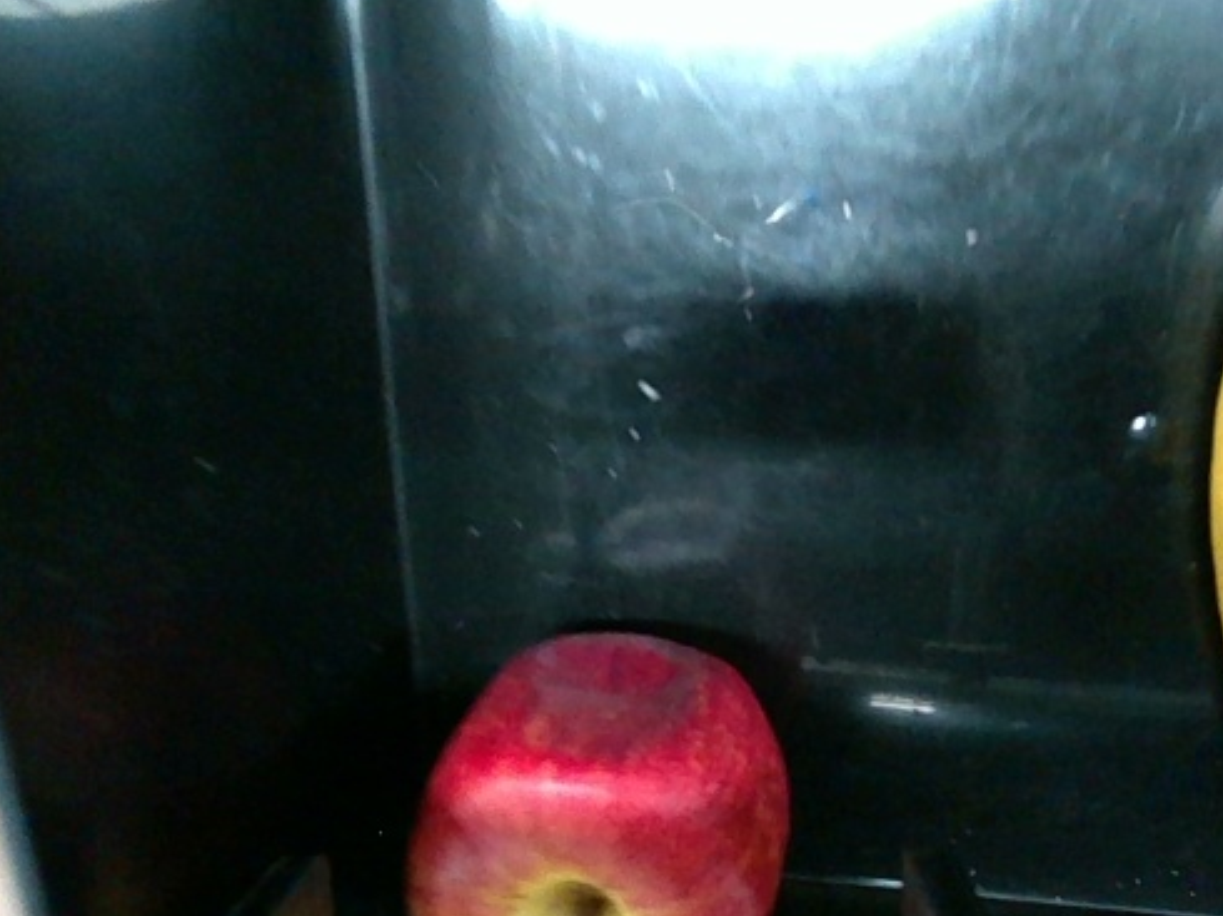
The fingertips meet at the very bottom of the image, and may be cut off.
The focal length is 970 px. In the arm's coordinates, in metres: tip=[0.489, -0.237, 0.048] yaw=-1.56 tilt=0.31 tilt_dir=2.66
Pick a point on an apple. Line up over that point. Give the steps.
Apple: pixel (597, 877)
Going straight down, the gripper lands at: (623, 873)
Error right in the picture ≈ -0.002 m
Error up in the picture ≈ 0.008 m
Picture right, in the arm's axes = (cos(yaw), sin(yaw)) = (cos(-1.56), sin(-1.56)) = (0.011, -1.000)
Picture up, in the arm's axes = (-sin(yaw), cos(yaw)) = (1.000, 0.011)
Move = error right * picture right + error up * picture up = -0.002 * (0.011, -1.000) + 0.008 * (1.000, 0.011) = (0.008, 0.002) m
Goal = tip + move = (0.489, -0.237) + (0.008, 0.002) = (0.497, -0.235) m
Length of the move = sqrt(0.008^2 + 0.002^2) = 0.008 m
Lined up before moving (within 0.02 m)? 0.008 < 0.02, so yes
